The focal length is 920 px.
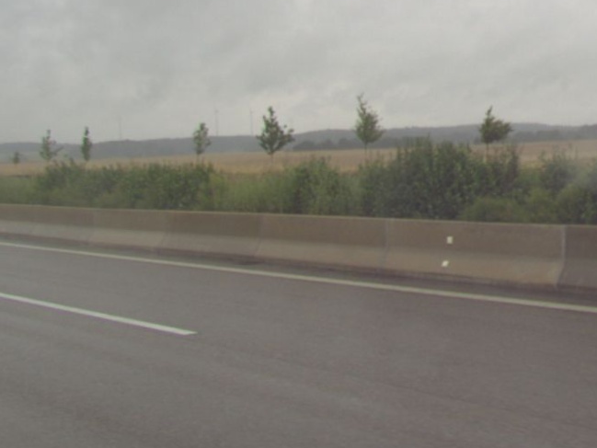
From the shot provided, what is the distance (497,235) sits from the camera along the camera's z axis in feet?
41.0

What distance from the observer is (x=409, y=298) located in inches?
449

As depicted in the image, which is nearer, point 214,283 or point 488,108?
point 214,283

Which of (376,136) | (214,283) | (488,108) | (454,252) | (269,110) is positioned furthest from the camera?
(269,110)

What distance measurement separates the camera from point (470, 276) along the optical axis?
12769 mm

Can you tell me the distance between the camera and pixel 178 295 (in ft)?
41.6

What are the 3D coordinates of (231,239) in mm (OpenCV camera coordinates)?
(-1181, 272, 17982)

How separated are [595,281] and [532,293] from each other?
3.25 ft

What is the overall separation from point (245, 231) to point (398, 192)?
3.90m

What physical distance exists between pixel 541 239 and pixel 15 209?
1840 cm

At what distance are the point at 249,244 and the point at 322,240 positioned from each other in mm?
2159

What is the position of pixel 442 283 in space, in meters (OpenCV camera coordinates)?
(2.05, 0.84, 13.06)

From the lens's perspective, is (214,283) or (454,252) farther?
(214,283)

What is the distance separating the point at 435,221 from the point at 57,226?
43.6 ft

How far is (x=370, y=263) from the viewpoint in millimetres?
14563

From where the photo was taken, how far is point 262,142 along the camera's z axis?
62.7 m

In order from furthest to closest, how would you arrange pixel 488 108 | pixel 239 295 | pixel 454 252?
pixel 488 108, pixel 454 252, pixel 239 295

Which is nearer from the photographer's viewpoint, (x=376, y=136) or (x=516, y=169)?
(x=516, y=169)

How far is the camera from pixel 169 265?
17.5 m

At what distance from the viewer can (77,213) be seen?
23.8 meters

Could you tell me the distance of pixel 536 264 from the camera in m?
11.9

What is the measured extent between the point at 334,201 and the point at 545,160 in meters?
4.74

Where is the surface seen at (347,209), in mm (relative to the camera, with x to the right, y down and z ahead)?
(869, -248, 16194)
